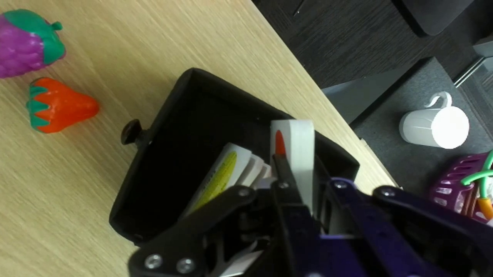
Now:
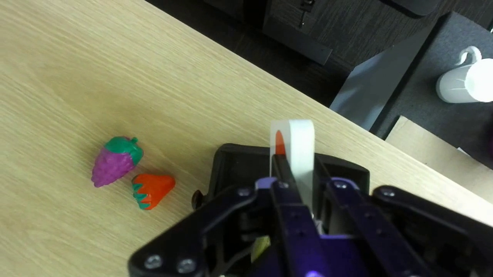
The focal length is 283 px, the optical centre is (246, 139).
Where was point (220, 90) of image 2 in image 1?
[201, 15]
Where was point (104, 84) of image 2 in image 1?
out of view
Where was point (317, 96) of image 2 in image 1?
hidden
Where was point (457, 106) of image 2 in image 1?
[412, 147]
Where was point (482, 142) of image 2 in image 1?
[421, 188]
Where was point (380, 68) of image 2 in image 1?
[348, 93]
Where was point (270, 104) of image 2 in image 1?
[255, 56]
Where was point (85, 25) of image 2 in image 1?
out of view
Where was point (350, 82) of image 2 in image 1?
hidden
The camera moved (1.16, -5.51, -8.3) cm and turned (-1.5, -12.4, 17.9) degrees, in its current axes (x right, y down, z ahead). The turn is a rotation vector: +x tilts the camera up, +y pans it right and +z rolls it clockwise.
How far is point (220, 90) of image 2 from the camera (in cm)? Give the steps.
Match in image 1: (201, 15)
Lens distortion: small
With the camera's turn undone = (201, 15) rotated by (1.5, 12.4, -17.9) degrees = (225, 20)
Shift in y = 20 - 90 = -70 px
Pixels from centre = 20 - 139 = -119 px
Depth = (focal length × move down - pixels from centre × move ahead) / shift = (283 × (-5.51) - (-119) × (-8.3)) / (-70) = (-1559.33 - 987.7) / (-70) = -2547.03 / (-70) = 36.4 cm
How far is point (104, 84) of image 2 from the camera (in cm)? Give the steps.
Match in image 1: out of view, so can't triangulate
Depth by eye ≈ 36.4 cm
